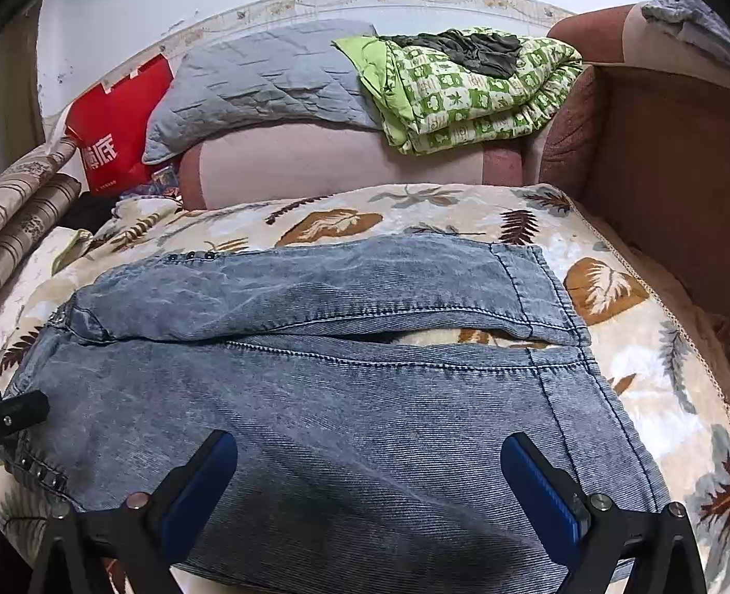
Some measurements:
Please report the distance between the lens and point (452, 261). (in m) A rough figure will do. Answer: 0.26 meters
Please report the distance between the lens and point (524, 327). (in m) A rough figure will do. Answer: 0.23 meters
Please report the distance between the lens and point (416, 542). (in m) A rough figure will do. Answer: 0.11 meters
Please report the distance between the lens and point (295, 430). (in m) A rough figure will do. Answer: 0.17 meters
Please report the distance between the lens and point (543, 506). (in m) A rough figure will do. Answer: 0.06 meters
